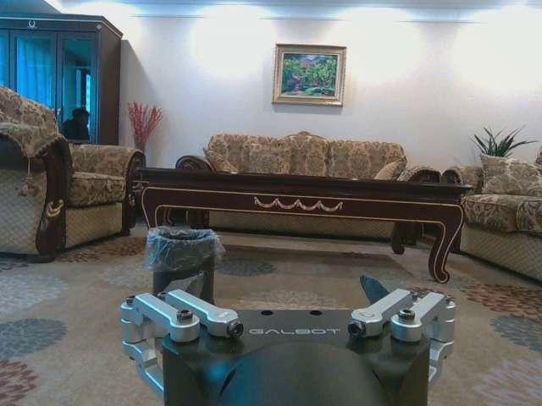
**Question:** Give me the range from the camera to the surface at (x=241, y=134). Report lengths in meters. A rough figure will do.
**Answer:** 3.82 m

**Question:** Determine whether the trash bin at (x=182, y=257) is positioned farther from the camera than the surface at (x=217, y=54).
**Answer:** no

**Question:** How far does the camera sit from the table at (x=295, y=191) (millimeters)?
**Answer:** 1723 mm

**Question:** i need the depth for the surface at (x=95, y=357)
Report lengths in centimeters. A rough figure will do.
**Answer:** 85 cm

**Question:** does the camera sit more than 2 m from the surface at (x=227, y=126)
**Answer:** yes

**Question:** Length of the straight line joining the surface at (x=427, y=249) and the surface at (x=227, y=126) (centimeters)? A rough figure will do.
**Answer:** 246 cm

